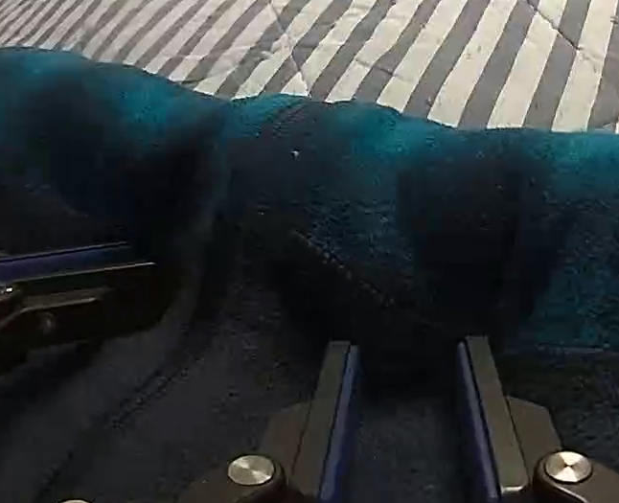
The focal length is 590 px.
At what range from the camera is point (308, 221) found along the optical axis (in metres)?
0.138

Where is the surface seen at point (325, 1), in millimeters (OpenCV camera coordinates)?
(5, -119, 266)

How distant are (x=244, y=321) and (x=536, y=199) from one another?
0.076m

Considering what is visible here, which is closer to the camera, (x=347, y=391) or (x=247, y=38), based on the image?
(x=347, y=391)

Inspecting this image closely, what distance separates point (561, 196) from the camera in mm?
120

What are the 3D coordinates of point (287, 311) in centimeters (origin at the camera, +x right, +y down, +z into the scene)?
(-0.5, 1.5, 14.3)

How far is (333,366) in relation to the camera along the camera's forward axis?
11.4cm

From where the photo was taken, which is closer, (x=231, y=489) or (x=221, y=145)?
(x=231, y=489)

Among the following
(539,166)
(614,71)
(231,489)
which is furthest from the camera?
(614,71)

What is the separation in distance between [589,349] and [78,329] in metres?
0.124

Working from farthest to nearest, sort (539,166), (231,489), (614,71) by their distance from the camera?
(614,71) → (539,166) → (231,489)

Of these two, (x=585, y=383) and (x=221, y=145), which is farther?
(x=221, y=145)

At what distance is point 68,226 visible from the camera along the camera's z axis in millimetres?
170

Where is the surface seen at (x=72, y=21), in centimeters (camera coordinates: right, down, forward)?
(-15.4, -13.9, 33.3)

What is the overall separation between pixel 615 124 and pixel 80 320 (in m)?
0.181

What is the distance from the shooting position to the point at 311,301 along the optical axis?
13.9 centimetres

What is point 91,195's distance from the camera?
0.168 meters

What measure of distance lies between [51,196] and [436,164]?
0.116 meters

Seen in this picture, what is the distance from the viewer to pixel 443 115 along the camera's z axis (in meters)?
0.206

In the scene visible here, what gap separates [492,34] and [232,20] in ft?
0.422

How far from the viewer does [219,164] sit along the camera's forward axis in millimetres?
151

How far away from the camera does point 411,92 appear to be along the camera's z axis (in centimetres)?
21.7
